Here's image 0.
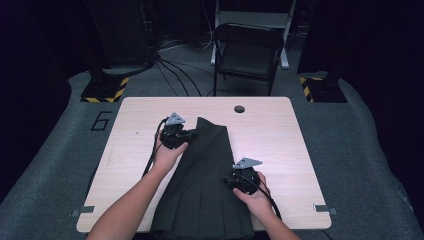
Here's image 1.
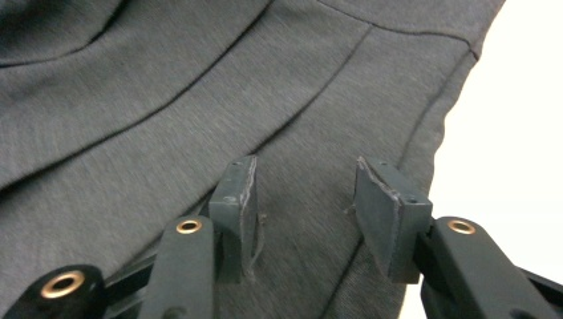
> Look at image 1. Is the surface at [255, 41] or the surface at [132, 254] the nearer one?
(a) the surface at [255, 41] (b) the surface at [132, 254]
(b) the surface at [132, 254]
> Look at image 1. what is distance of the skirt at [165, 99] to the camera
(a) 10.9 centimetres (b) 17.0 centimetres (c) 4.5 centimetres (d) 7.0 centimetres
(b) 17.0 centimetres
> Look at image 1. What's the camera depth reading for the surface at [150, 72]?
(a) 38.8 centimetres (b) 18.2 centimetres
(b) 18.2 centimetres
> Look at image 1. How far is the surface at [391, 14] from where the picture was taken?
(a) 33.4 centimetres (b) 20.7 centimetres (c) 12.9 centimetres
(b) 20.7 centimetres
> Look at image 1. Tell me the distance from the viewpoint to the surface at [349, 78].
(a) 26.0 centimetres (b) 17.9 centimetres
(b) 17.9 centimetres
